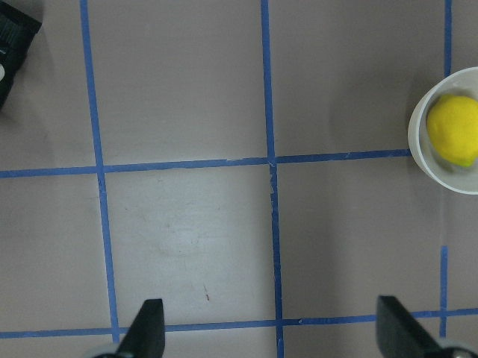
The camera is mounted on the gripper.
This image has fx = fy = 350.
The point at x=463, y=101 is 50 mm above the table.
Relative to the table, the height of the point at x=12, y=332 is 0 mm.
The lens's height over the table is 480 mm.
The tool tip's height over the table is 328 mm.
